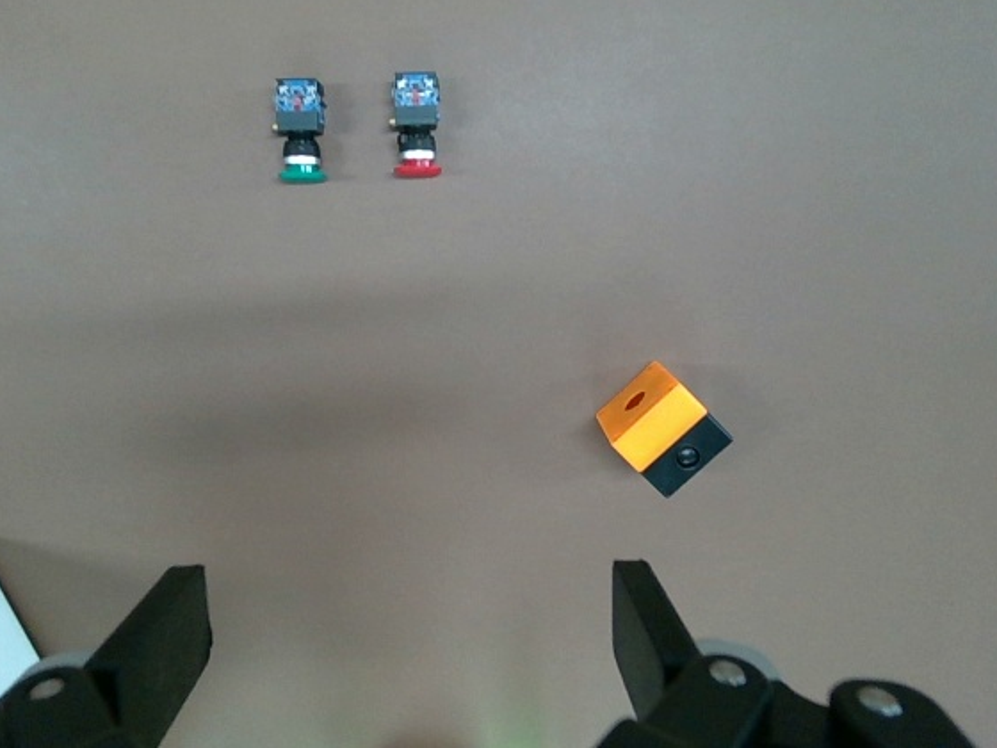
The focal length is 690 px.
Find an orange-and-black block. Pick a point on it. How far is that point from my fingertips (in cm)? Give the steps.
Where the fingertips would meet: pixel (411, 574), depth ≈ 16.4 cm
Orange-and-black block: pixel (663, 431), depth ≈ 53.3 cm
Ahead = object depth − fingertip depth = 53.3 − 16.4 = 36.9 cm
Right of the fingertips ≈ 17.1 cm
Down from the fingertips ≈ 2.4 cm
Distance = √(ahead² + right² + down²) = √(36.9² + 17.1² + 2.4²) = 40.7 cm
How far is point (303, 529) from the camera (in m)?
0.64
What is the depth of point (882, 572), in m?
0.63
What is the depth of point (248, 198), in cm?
57.8
